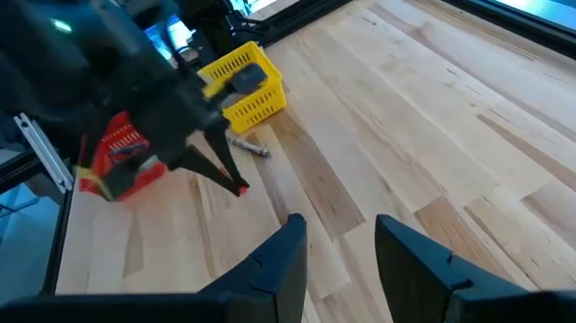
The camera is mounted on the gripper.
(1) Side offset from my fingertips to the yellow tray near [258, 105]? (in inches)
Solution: left: 3.8
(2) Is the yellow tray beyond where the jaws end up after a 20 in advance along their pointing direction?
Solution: No.
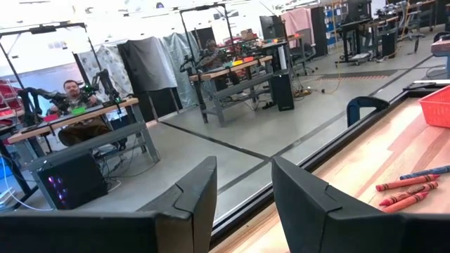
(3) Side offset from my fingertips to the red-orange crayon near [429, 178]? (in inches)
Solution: right: 11.4
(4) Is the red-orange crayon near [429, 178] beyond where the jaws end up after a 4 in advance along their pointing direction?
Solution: Yes.
